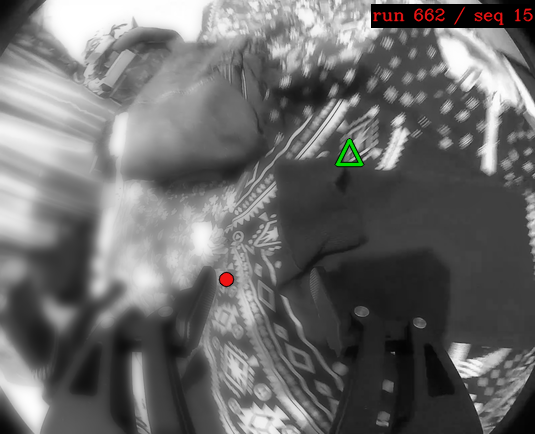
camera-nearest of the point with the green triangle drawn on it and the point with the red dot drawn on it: The point with the green triangle drawn on it
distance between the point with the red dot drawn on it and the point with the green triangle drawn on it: 162 millimetres
